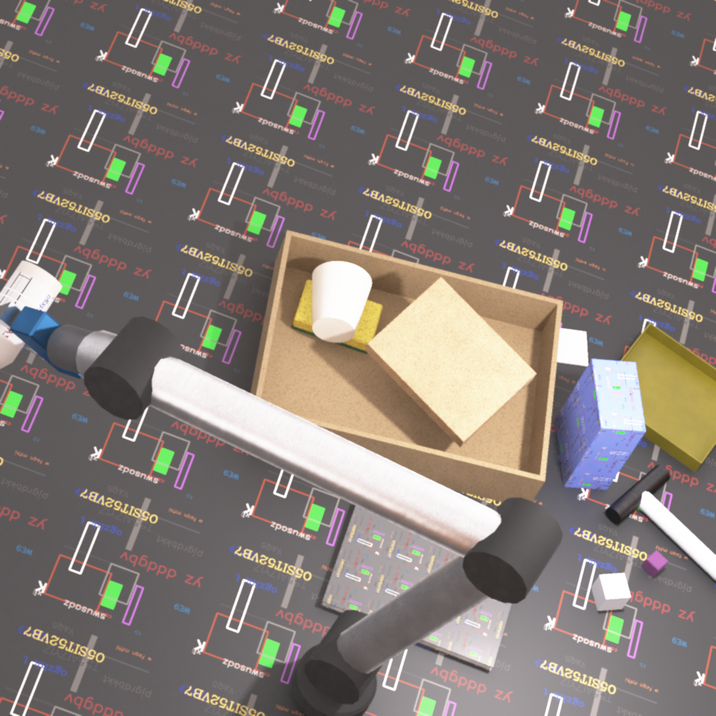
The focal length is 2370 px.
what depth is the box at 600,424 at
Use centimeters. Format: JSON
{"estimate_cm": 311}
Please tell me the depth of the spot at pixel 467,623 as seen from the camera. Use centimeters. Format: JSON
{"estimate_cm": 307}
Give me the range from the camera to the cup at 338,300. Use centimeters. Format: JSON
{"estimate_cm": 322}
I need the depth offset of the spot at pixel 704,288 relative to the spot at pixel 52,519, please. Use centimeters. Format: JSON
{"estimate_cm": 47}
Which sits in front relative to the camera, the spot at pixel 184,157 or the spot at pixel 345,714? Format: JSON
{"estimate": "spot at pixel 345,714"}
